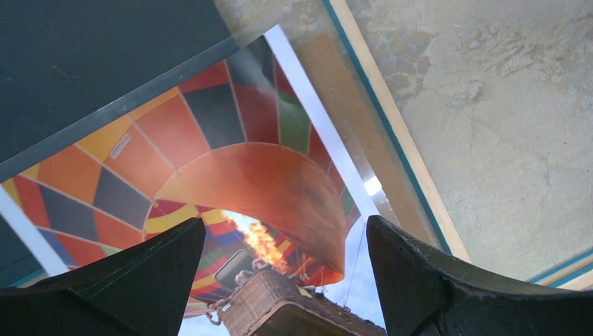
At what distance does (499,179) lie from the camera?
331mm

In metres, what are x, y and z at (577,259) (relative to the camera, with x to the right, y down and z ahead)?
(0.312, 0.100, 0.336)

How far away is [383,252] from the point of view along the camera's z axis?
120mm

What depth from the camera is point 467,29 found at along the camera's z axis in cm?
32.6

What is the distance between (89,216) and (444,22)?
0.405 meters

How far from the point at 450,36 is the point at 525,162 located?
0.162m

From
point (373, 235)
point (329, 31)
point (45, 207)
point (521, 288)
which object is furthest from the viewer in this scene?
point (329, 31)

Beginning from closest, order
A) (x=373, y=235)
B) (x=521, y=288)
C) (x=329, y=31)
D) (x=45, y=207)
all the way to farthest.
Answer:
(x=521, y=288) → (x=373, y=235) → (x=45, y=207) → (x=329, y=31)

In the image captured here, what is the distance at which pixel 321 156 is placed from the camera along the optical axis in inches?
11.13

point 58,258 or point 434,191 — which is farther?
point 434,191

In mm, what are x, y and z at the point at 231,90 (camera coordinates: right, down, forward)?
(-62, -71, 267)

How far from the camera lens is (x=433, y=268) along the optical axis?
0.082m

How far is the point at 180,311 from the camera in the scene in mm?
119

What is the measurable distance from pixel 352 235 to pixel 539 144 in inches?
9.31

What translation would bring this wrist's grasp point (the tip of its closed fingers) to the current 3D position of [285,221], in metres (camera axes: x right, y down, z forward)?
(-0.007, 0.023, 0.139)

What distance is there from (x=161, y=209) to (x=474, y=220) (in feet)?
1.071

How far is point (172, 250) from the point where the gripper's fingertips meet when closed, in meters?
0.056

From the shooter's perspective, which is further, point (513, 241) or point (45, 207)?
point (513, 241)

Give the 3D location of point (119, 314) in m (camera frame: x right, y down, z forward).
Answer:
(-0.047, 0.037, 0.078)

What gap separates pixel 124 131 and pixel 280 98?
0.141 meters

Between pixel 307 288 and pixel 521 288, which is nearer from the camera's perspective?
pixel 521 288

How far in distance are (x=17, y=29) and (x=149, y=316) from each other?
32.8 cm

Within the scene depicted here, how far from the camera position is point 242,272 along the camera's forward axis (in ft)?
0.927

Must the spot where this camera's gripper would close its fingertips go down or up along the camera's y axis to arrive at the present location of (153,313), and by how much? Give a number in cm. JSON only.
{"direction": "down", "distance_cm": 2.1}

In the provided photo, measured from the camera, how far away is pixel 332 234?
0.294 m

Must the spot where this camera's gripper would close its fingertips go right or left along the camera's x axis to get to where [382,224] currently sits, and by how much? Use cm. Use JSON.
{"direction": "right", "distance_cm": 4.2}

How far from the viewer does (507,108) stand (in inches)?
12.95
